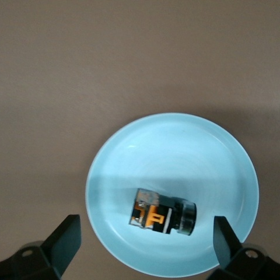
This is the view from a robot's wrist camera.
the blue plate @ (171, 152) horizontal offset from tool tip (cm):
right 2.1
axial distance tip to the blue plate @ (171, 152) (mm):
91
